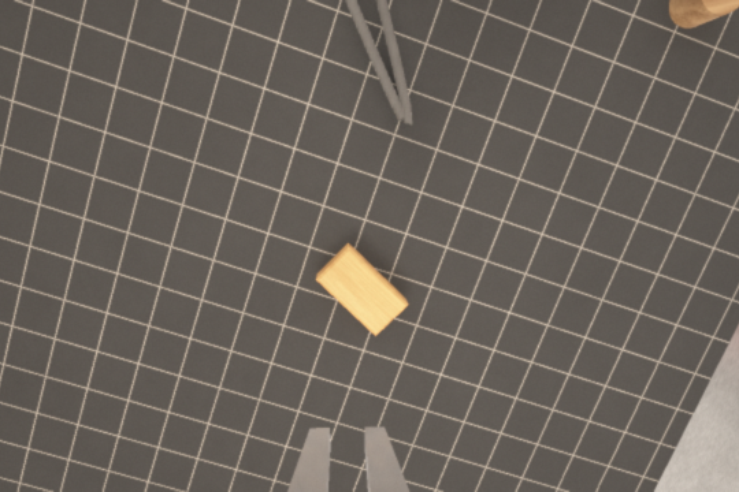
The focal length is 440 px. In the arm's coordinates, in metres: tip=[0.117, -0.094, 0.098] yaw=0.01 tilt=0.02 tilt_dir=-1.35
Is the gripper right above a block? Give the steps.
Block: pixel (361, 289)
Where the gripper would land: (344, 314)
Error right in the picture ≈ 0.010 m
Error up in the picture ≈ 0.020 m
Picture right, in the arm's axes = (cos(yaw), sin(yaw)) = (cos(0.01), sin(0.01)) = (1.000, 0.010)
Picture up, in the arm's axes = (-sin(yaw), cos(yaw)) = (-0.010, 1.000)
Move = error right * picture right + error up * picture up = 0.010 * (1.000, 0.010) + 0.020 * (-0.010, 1.000) = (0.010, 0.020) m
Target = tip + move = (0.117, -0.094) + (0.010, 0.020) = (0.127, -0.074) m
Length of the move = sqrt(0.010^2 + 0.020^2) = 0.022 m
Lined up (within 0.02 m)? 0.022 >= 0.02, so no
